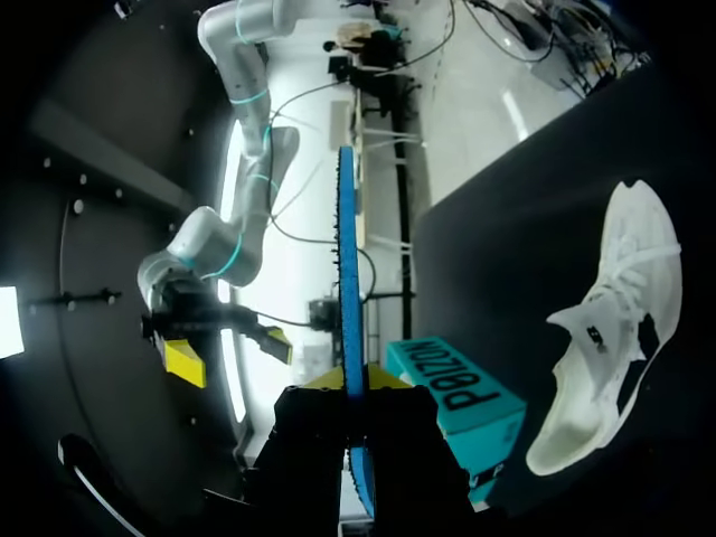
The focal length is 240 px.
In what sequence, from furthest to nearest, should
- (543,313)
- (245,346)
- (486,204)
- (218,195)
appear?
(245,346), (218,195), (486,204), (543,313)

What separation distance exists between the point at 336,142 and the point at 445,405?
359.8cm

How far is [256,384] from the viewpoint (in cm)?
301.0

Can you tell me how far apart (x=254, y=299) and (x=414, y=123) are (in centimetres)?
318.6

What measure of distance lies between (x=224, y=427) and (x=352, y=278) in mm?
3945

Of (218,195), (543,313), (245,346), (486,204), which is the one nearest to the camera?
(543,313)

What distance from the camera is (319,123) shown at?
3080 millimetres

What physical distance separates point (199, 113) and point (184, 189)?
1.475 metres

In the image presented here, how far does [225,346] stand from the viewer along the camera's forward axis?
8.169 feet

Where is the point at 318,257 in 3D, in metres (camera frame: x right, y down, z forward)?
(-0.532, -0.226, 3.034)

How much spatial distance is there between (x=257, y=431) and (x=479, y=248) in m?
4.136

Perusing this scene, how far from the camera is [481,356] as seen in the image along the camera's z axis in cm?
42.4

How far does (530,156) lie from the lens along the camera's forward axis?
10.16 inches

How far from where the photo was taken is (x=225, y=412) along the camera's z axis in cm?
258.6

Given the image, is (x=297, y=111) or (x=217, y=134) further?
(x=297, y=111)

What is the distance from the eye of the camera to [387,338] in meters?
3.168

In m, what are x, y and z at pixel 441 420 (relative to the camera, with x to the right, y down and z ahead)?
(0.119, 0.210, 0.281)

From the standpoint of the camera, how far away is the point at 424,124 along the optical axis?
7.569 feet

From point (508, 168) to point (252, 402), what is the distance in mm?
3942

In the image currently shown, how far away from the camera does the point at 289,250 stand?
118.09 inches

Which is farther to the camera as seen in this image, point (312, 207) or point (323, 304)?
point (312, 207)

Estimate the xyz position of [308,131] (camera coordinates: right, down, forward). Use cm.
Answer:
(-77.5, -218.4, 305.2)

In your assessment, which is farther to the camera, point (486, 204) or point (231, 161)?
point (231, 161)
